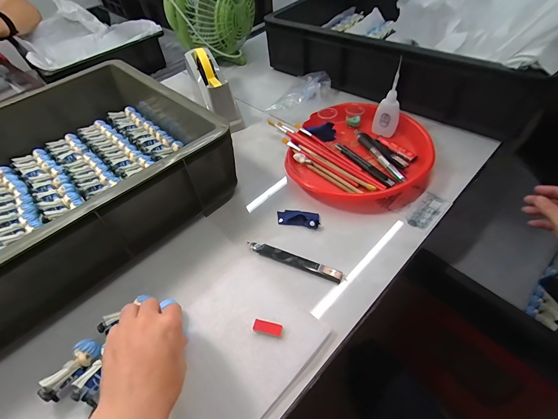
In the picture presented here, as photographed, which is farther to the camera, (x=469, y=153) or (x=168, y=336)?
(x=469, y=153)

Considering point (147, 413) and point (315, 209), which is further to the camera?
point (315, 209)

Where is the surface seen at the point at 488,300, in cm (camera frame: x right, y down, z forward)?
(35.7, 15.4, 49.9)

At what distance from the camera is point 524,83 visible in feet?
1.509

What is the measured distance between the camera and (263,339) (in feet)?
1.111

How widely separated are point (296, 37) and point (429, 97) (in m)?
0.335

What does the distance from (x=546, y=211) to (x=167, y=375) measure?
0.509 metres

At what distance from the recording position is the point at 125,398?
8.62 inches

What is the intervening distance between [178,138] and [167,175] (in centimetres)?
20.7

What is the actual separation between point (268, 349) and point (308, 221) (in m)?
0.186

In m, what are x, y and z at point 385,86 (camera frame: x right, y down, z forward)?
(0.212, -0.243, 0.583)

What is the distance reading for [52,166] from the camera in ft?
1.829

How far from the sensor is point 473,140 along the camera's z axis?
52.9 cm

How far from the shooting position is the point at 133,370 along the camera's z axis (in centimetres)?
23.1

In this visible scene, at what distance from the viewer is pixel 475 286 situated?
51.1 cm

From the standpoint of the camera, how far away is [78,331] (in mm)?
367

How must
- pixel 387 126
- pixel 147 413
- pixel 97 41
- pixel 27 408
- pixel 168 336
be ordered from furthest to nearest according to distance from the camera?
pixel 97 41, pixel 387 126, pixel 27 408, pixel 168 336, pixel 147 413

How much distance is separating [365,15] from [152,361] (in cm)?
101.8

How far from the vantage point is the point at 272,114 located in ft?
2.116

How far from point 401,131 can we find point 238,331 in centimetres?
44.8

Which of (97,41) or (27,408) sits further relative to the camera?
(97,41)

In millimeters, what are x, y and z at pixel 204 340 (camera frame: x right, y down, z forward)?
(-89, 155, 347)

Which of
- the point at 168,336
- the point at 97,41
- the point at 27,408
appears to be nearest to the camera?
the point at 168,336
